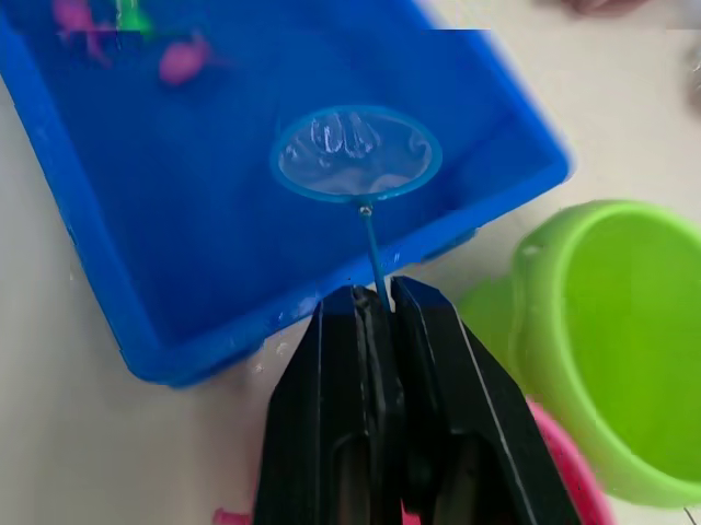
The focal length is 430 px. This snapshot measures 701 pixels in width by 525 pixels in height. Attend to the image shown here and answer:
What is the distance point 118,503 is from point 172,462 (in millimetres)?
25

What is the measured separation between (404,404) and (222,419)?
15.9 centimetres

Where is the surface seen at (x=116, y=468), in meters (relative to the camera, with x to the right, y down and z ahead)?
(-0.099, 0.089, 0.180)

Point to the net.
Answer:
(355,152)

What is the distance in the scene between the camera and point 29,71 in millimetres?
164

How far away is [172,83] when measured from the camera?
23.6 centimetres

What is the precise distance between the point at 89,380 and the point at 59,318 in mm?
31

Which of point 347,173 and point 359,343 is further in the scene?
point 347,173

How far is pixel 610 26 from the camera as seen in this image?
16.47 inches

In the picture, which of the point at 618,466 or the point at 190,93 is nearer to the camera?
the point at 618,466

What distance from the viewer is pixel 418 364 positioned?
0.211ft

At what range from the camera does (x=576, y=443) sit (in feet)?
0.479

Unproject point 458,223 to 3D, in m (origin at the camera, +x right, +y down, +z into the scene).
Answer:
(0.048, -0.016, 0.190)

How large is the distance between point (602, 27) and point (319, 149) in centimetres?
38.1

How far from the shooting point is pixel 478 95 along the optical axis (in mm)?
232

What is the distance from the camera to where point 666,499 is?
14.8cm

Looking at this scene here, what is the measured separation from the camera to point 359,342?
67mm

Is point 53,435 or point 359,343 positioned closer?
point 359,343
